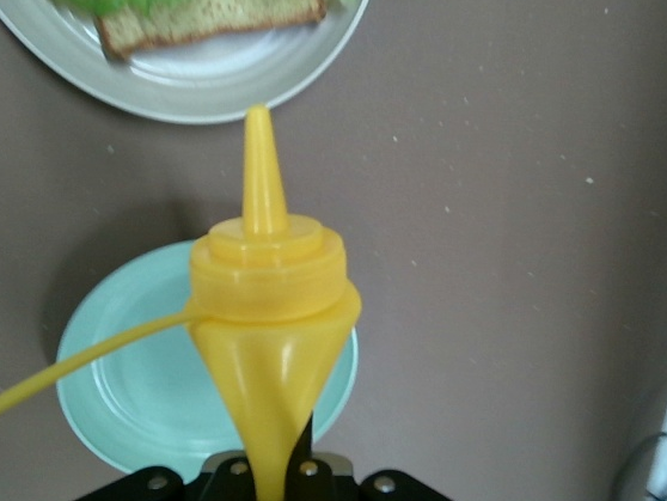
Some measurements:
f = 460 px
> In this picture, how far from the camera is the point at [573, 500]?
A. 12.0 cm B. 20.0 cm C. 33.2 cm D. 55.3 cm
D.
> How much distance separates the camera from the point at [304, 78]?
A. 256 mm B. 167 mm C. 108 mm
A.
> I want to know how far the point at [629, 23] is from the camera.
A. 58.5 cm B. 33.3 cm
B.
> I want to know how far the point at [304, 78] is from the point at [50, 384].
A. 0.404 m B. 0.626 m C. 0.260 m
C.
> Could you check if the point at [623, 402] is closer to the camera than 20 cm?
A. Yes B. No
B.
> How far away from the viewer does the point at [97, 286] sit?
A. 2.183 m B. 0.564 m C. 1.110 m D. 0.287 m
D.
